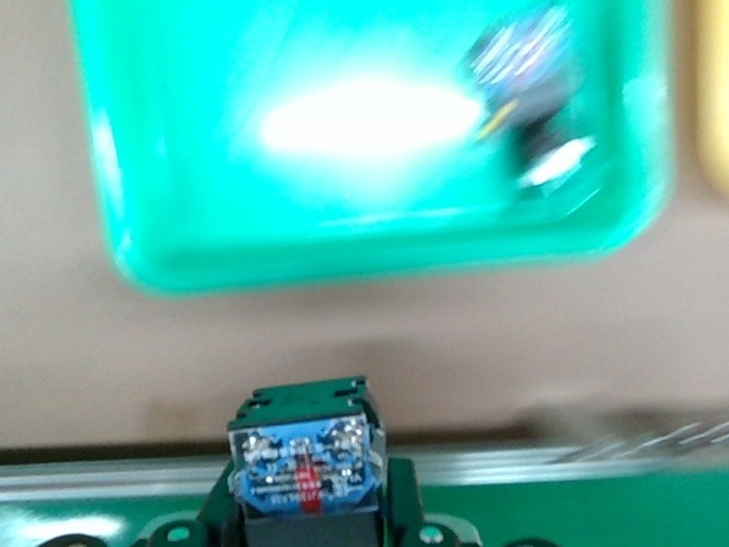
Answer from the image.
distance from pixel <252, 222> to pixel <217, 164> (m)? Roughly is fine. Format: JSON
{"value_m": 0.03}
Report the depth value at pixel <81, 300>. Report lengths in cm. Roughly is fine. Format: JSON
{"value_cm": 29}
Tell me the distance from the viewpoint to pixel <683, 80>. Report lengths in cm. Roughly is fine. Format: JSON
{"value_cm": 27}
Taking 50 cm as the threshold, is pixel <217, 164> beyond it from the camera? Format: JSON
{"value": false}
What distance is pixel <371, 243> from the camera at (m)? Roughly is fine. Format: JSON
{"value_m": 0.27}
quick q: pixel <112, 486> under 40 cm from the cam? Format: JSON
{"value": true}
